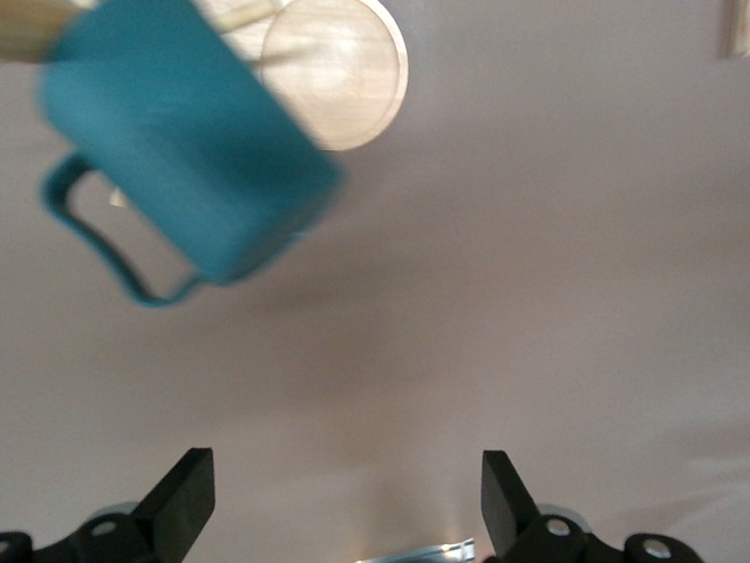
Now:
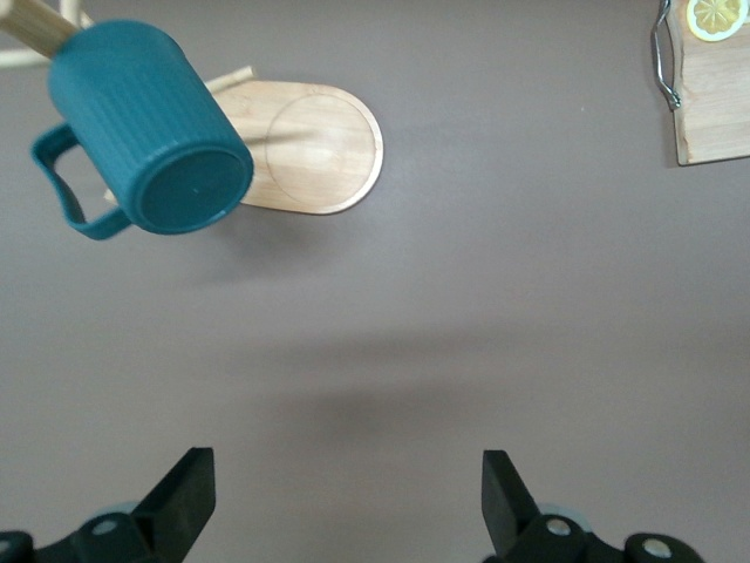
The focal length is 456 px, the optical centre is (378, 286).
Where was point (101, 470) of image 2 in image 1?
[140, 436]
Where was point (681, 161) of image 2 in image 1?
[737, 53]
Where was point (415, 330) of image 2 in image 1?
[448, 264]
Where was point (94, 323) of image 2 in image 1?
[92, 300]
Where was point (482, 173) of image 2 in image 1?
[520, 84]
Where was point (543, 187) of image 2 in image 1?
[585, 96]
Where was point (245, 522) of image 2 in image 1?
[294, 456]
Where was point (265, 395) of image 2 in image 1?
[298, 346]
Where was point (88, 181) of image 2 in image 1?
[34, 133]
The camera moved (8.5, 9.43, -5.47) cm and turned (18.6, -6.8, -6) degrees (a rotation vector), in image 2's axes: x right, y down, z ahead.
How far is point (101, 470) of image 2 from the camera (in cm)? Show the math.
Same point in image 1: (140, 436)
Lens distortion: small
Corrected for the turn = (140, 436) rotated by (-18.6, 6.8, 6) degrees = (149, 582)
Shift in y = 582 - 470 = 112 px
Pixels from centre = 582 - 286 = 296 px
Depth = (focal length * move down - pixels from centre * move ahead) / shift = (456 * 9.43 - 296 * (-5.47)) / 112 = (4300.08 - (-1619.12)) / 112 = 5919.2 / 112 = 52.9 cm
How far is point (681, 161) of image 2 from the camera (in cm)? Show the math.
Same point in image 1: (737, 53)
Lens distortion: small
Corrected for the turn = (737, 53) rotated by (-18.6, 6.8, 6) degrees = (808, 244)
Shift in x = 808 - 681 = 127 px
Pixels from centre = 808 - 378 = 430 px
Depth = (focal length * move right - pixels from centre * move ahead) / shift = (456 * 8.5 - 430 * (-5.47)) / 127 = (3876 - (-2352.1)) / 127 = 6228.1 / 127 = 49.0 cm
